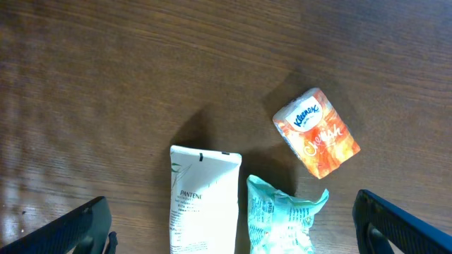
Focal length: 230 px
Input: From the wrist camera's view, on which side of the gripper, left or right, could another object sit while sharing the orange-red pack's side?
Output: Right
Input: If the gripper moved left, as seen from its wrist camera, would that carry it toward the pale green pouch?
Output: No
Input: Relative to the orange-red pack, does the gripper go away from or toward it when sliding slightly left in the camera's view?
Output: Away from
Input: If I drag the pale green pouch straight toward the tube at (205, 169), which way does it move in the image, left or right?
Output: Left
